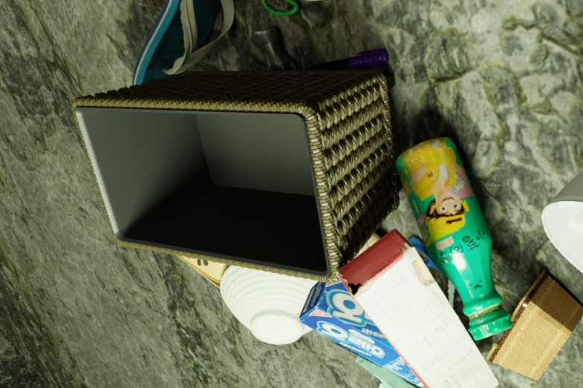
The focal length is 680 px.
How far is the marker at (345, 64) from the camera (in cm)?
77.9
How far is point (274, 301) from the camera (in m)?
0.941
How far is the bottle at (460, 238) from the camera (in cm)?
71.3
